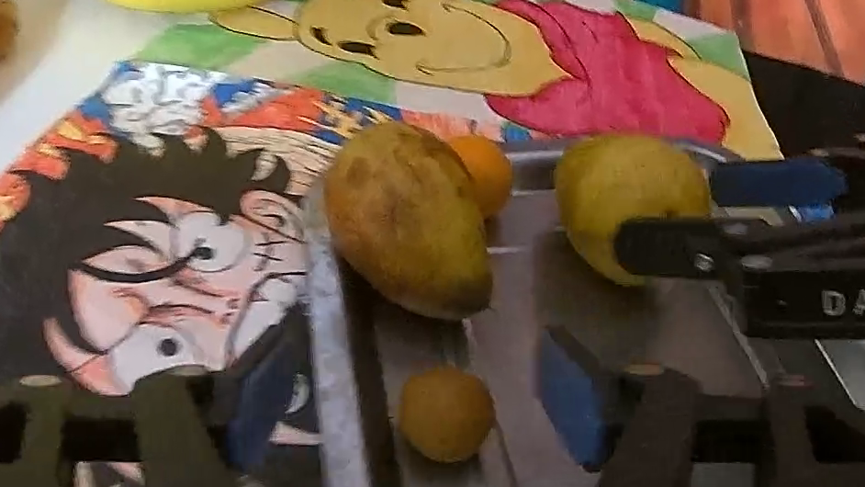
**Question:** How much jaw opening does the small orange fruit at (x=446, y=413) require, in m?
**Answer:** 0.028 m

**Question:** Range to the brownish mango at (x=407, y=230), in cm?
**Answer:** 20.9 cm

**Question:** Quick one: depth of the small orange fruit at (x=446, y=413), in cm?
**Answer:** 17.4 cm

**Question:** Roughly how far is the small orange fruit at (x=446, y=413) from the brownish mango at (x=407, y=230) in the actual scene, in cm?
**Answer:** 6.0 cm

